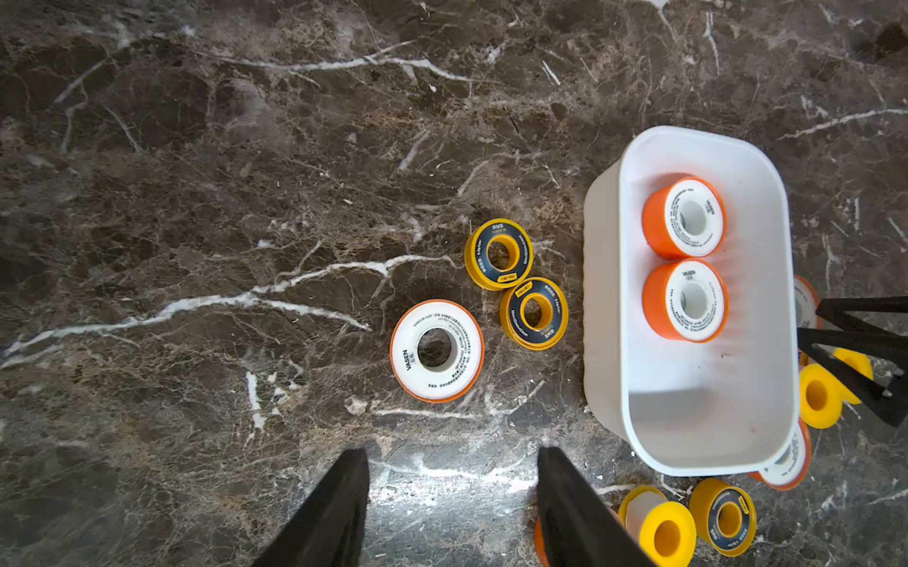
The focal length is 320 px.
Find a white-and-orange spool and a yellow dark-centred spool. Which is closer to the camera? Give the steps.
White-and-orange spool: pixel (685, 209), depth ~ 29.9 cm
Yellow dark-centred spool: pixel (502, 231), depth ~ 26.5 cm
Depths: 26.5 < 29.9
Closer to the camera: yellow dark-centred spool
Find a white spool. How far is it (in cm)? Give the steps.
Location: (440, 382)
Edge pixels: (390, 351), (483, 351)
Span in pixels = 483 - 390 = 93 px
Real span ~ 7.0 cm
Depth = focal length * real span / span in pixels = 320 * 7.0 / 93 = 24.1 cm
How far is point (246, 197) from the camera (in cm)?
24.1
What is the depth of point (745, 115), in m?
0.355
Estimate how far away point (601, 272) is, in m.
0.255
